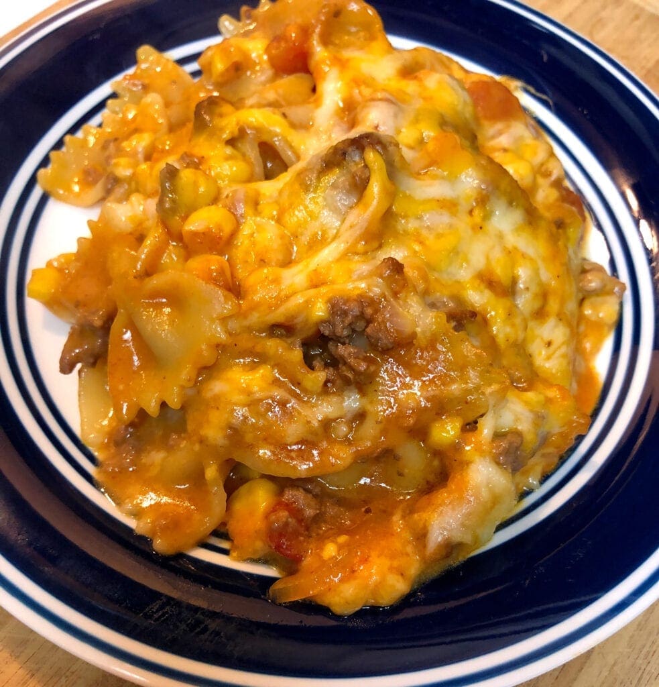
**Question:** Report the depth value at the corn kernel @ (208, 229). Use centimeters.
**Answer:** Roughly 22.5 cm from the viewpoint.

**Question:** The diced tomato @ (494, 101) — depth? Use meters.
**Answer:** About 0.271 m from the camera.

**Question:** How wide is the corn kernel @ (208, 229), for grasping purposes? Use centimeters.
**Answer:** Close to 1.1 cm.

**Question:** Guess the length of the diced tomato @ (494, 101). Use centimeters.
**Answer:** 1.9 cm or so.

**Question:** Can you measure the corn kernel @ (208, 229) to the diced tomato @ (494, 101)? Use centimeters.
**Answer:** I'd say 9.8 cm.

